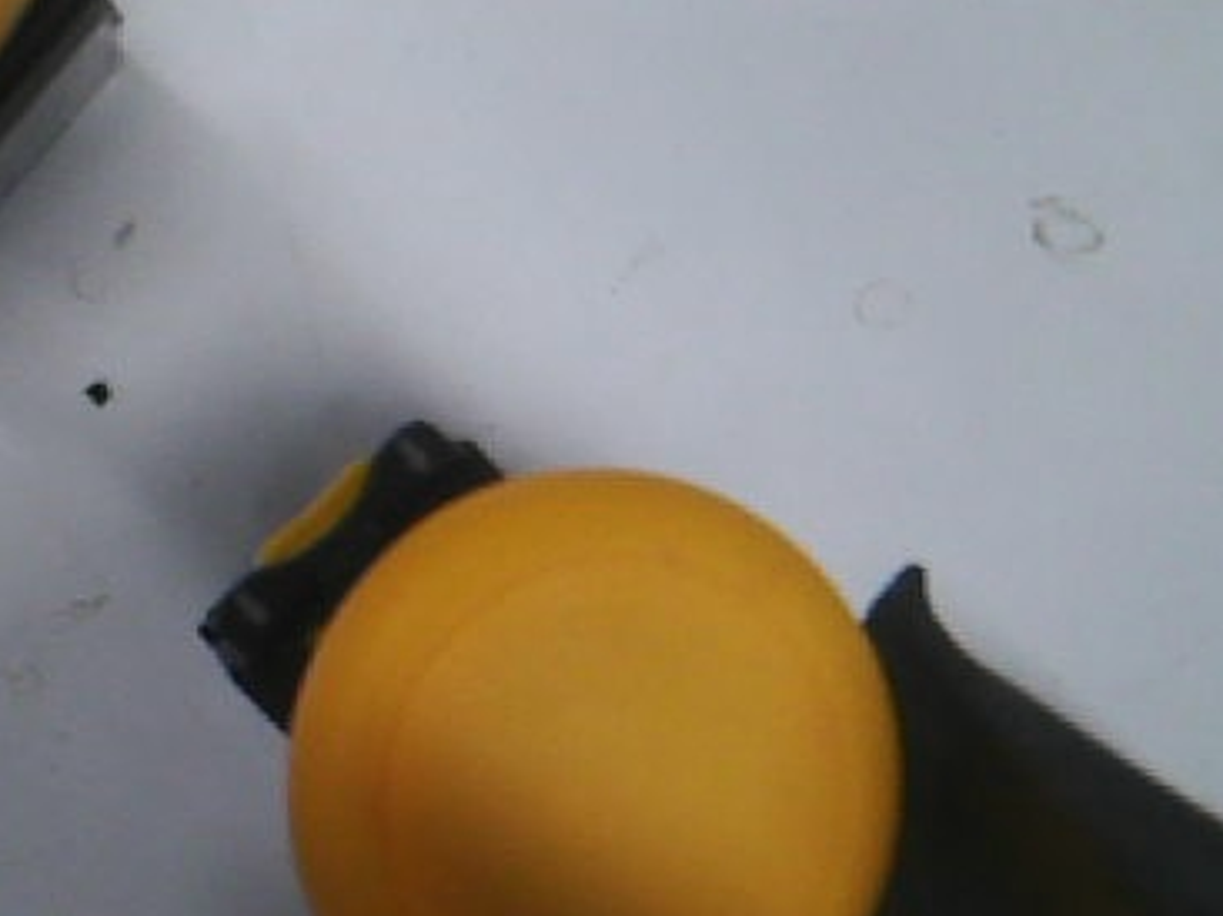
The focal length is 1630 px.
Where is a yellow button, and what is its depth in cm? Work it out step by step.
Pixel: (603, 763)
Opposite edges: (292, 785), (897, 785)
Span in the image = 897 - 292 = 605 px
True span ≈ 3.8 cm
Depth = focal length * true span / span in the image = 1630 * 3.8 / 605 = 10.2 cm
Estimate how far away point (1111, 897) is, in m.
0.091
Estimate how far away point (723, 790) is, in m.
0.099
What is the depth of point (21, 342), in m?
0.168
